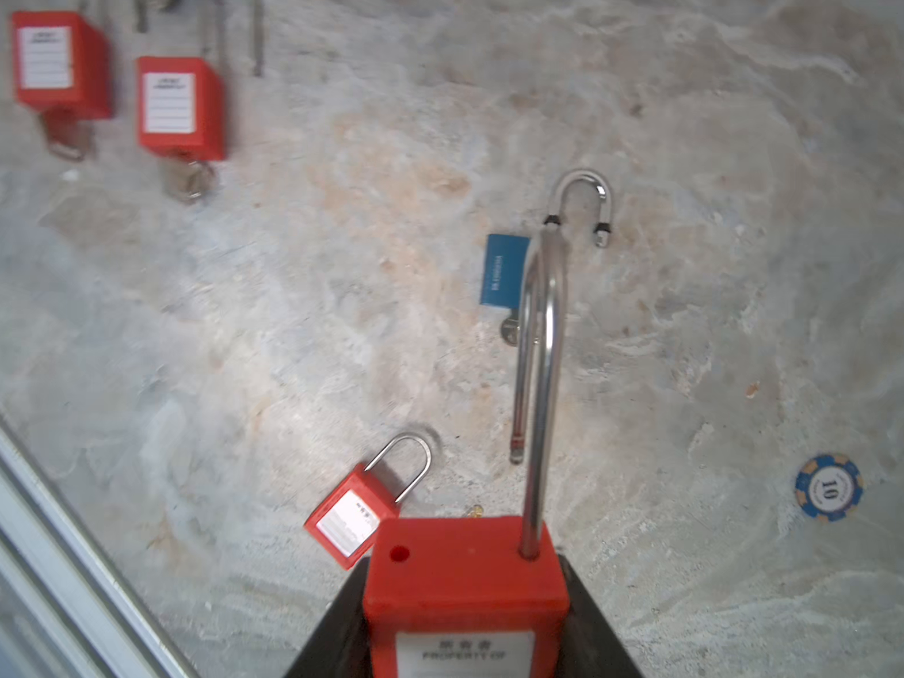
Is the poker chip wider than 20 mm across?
yes
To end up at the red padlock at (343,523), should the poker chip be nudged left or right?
left
